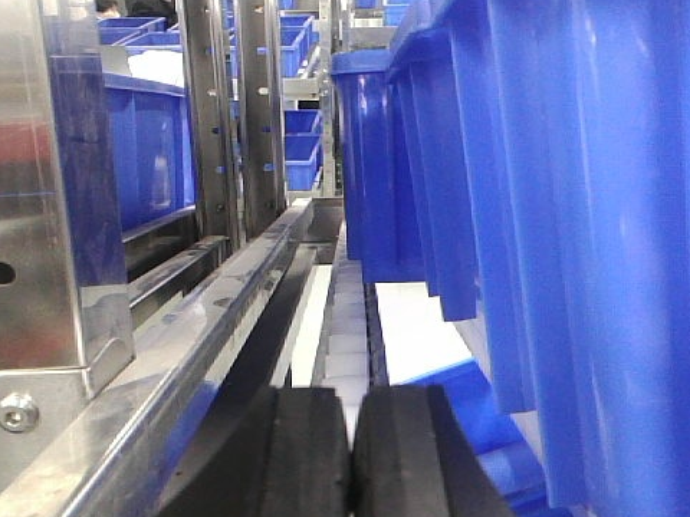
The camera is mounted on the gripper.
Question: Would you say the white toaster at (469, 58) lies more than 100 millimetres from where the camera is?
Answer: Not visible.

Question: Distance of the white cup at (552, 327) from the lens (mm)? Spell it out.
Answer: No white cup in view.

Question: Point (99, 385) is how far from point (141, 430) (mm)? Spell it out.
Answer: Thirty-two millimetres.

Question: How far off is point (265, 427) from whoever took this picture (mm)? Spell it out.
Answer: Ninety-five millimetres.

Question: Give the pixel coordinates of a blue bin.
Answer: (643, 244)

